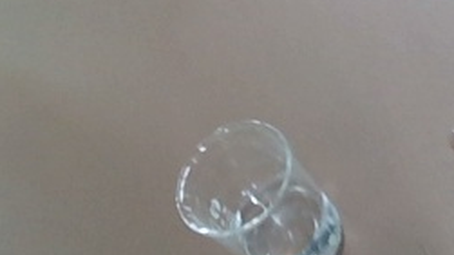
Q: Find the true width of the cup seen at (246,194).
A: About 4.7 cm.
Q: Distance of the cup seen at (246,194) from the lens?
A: About 31.1 cm.
